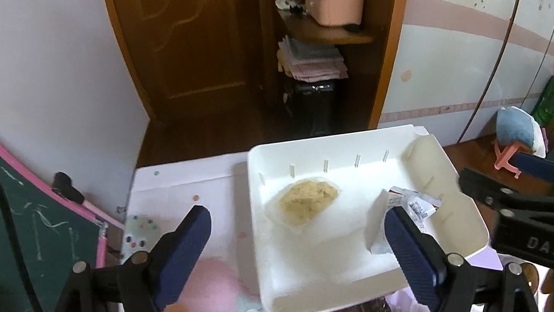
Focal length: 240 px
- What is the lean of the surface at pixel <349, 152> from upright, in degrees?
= 4
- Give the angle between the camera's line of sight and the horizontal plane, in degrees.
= 51
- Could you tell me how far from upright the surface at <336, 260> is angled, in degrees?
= 81
